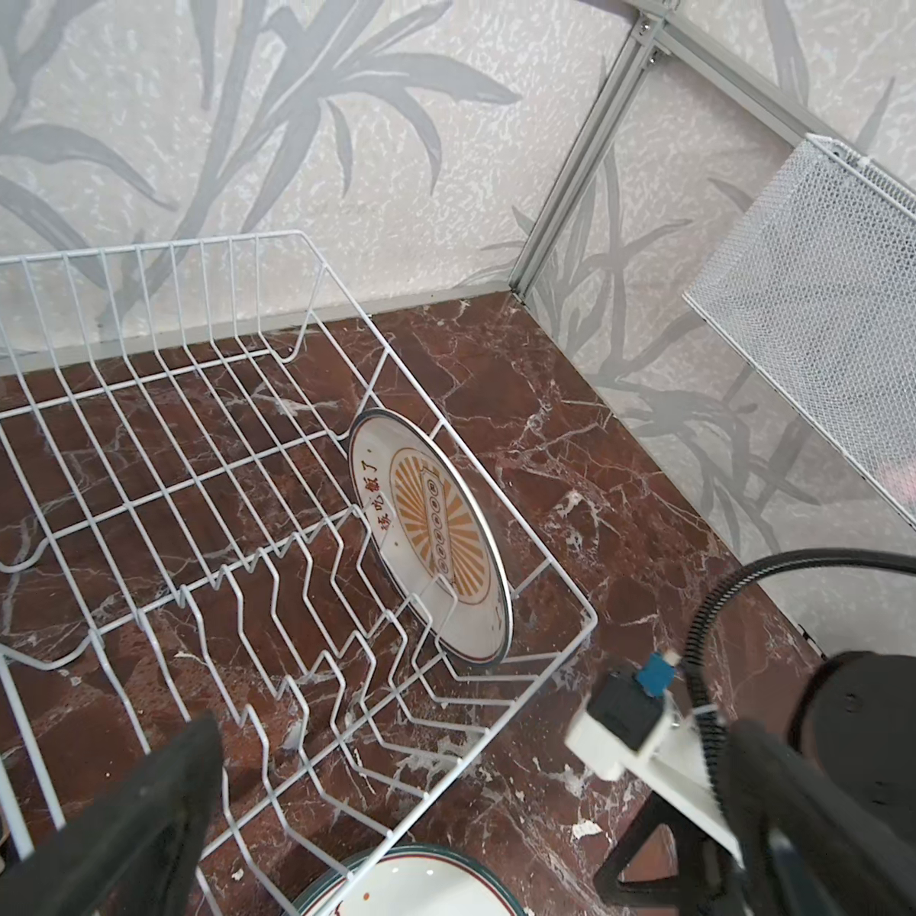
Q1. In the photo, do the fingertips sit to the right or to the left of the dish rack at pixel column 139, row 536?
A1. right

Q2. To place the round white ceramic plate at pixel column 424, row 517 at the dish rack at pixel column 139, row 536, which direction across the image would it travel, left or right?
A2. left

